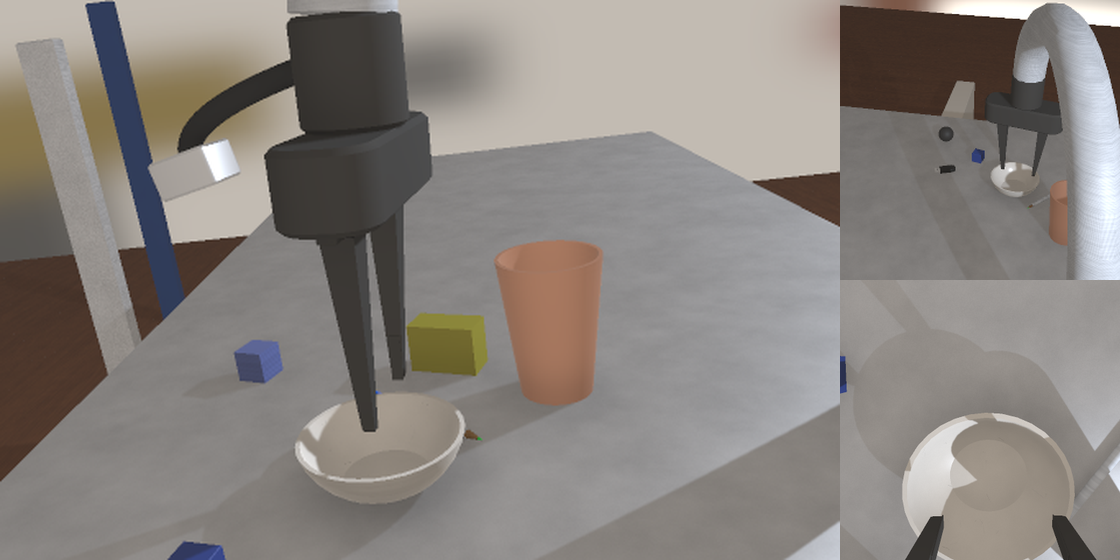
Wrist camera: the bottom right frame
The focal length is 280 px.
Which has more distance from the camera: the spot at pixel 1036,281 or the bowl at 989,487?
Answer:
bowl at 989,487
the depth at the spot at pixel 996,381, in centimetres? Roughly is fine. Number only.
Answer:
19
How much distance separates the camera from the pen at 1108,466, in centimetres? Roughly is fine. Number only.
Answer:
20
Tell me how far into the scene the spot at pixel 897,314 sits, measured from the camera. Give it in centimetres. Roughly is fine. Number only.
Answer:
19
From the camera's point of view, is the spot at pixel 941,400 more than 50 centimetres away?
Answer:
no
